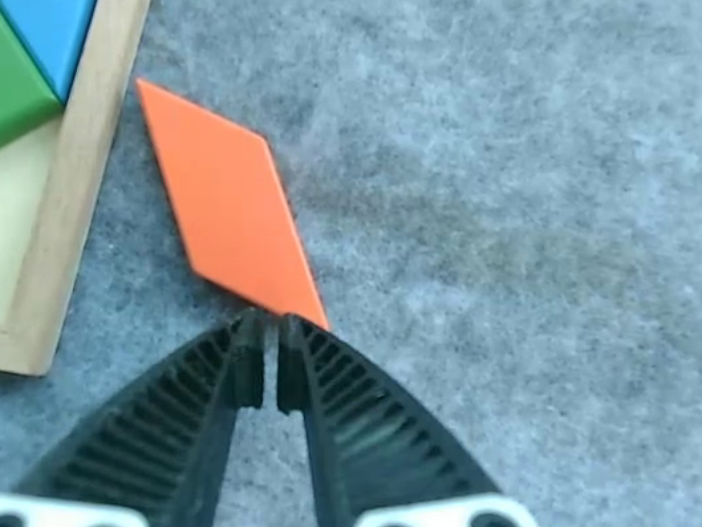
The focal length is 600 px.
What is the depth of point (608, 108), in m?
0.161
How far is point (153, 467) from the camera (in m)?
0.083
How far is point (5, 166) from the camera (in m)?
0.142
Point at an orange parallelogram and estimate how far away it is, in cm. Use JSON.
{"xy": [219, 171], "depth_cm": 13.6}
